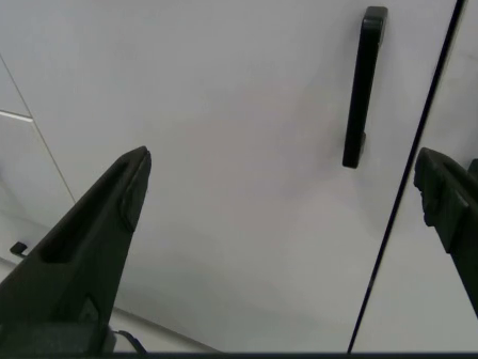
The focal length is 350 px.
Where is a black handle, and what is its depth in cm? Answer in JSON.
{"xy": [372, 28], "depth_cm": 17.8}
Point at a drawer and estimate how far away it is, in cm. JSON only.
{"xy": [12, 205], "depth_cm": 57.7}
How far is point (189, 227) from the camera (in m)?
0.404
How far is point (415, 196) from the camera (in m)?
0.262
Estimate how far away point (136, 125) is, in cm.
33.2
